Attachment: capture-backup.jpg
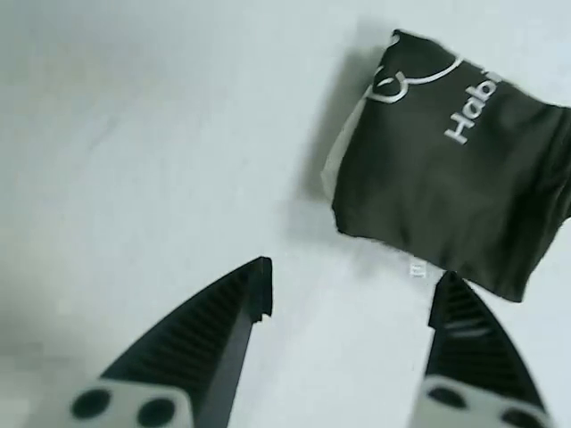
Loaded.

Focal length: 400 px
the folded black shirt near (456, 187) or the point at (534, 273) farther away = The point at (534, 273).
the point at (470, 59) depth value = 33.2 centimeters.
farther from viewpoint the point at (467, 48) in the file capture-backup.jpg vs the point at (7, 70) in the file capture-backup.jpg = The point at (467, 48) in the file capture-backup.jpg.
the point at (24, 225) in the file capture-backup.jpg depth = 26.3 centimeters.
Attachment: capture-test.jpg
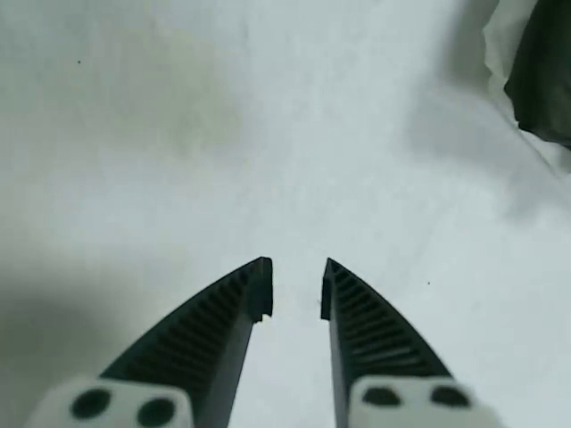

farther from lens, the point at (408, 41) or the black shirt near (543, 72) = The point at (408, 41).
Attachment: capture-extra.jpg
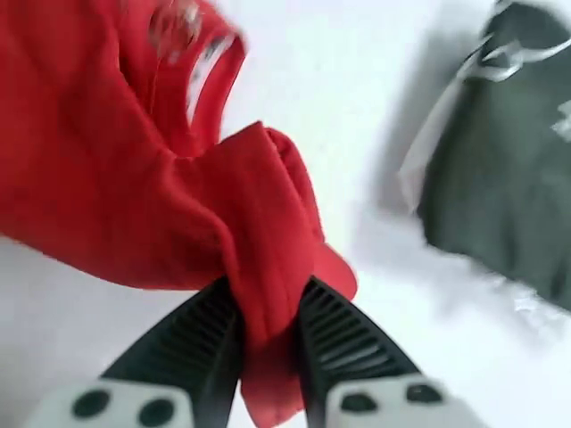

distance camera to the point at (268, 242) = 11.5 centimeters.
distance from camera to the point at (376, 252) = 24.1 centimeters.
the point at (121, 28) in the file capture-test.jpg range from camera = 16.6 centimeters.
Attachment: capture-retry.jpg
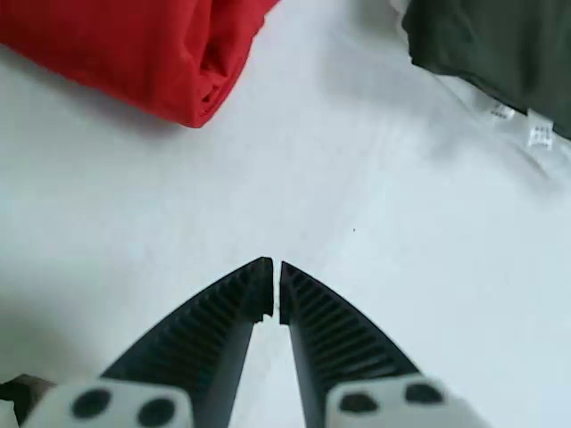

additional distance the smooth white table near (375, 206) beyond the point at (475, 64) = 4.5 centimeters.
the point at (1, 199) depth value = 16.5 centimeters.
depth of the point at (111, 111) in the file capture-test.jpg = 17.1 centimeters.
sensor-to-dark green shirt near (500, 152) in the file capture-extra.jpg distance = 21.7 centimeters.
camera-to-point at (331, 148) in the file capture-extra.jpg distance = 24.1 centimeters.
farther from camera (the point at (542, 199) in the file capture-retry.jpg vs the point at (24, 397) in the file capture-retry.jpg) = The point at (542, 199) in the file capture-retry.jpg.
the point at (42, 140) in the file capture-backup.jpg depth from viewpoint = 26.5 centimeters.
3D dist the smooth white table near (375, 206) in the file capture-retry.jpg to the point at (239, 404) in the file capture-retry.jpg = 12.0 centimeters.
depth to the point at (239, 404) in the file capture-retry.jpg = 20.1 centimeters.
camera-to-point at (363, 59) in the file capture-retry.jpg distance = 18.7 centimeters.
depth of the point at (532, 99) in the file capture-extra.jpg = 22.8 centimeters.
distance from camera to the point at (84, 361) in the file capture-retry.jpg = 18.2 centimeters.
